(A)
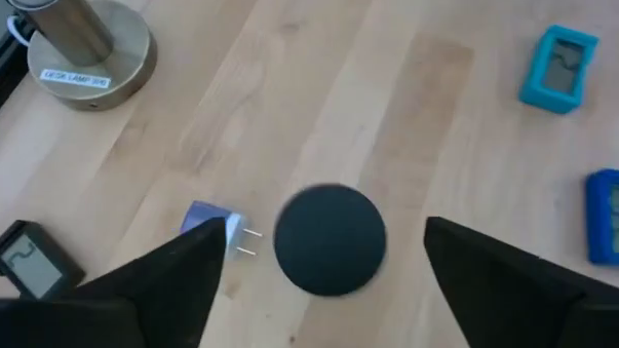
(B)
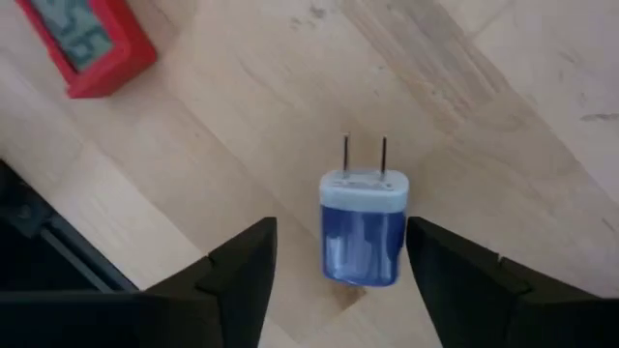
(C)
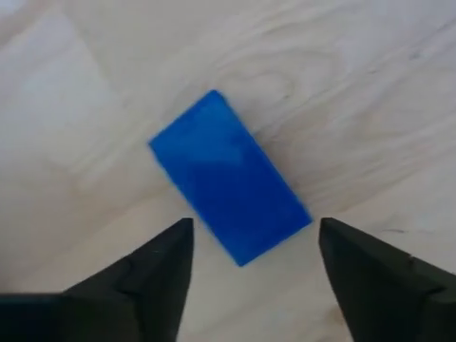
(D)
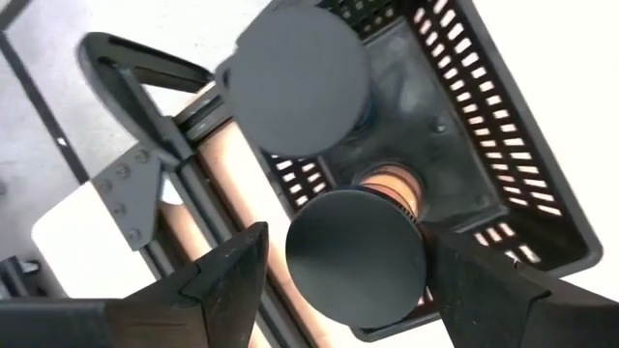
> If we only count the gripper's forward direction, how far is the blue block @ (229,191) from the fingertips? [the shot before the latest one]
0.7 cm
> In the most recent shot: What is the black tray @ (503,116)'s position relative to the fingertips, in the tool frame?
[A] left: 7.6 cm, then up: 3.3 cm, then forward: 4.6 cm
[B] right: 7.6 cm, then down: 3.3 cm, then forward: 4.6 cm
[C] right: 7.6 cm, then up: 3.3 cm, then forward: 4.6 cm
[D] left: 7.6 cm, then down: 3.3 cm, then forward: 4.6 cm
[C] right: 7.6 cm, then up: 3.3 cm, then forward: 4.6 cm
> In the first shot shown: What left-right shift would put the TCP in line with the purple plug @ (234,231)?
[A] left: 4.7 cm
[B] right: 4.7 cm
[A] left: 4.7 cm
